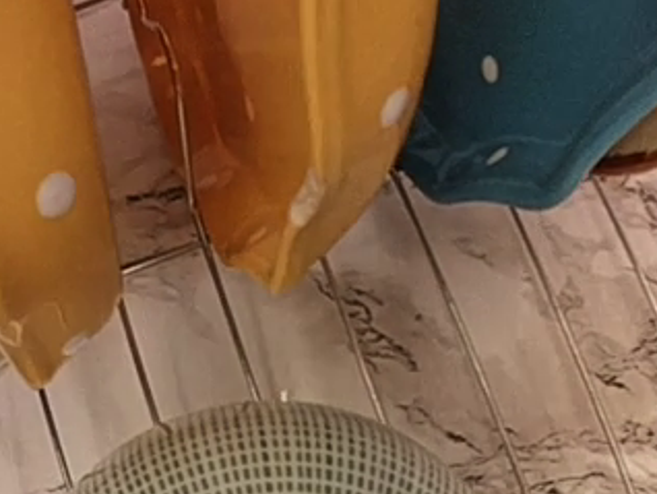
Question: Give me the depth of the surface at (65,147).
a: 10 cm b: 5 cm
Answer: a

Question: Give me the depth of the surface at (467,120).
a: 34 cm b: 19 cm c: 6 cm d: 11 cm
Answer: b

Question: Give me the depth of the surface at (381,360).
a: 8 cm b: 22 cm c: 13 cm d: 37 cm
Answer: b

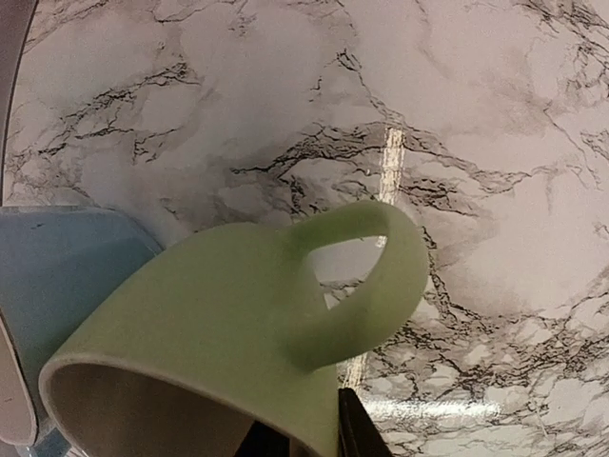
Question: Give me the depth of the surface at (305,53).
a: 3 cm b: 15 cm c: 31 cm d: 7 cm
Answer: b

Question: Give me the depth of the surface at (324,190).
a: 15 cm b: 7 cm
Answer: a

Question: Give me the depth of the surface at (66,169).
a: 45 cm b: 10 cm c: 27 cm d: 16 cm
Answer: d

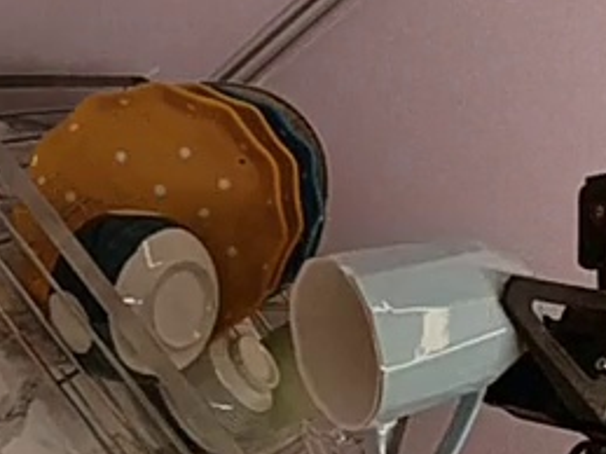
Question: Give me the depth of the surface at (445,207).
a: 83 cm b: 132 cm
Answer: a

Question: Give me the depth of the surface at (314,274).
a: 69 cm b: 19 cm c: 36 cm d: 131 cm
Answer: c

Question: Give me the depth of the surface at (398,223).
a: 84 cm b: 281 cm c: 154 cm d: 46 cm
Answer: a

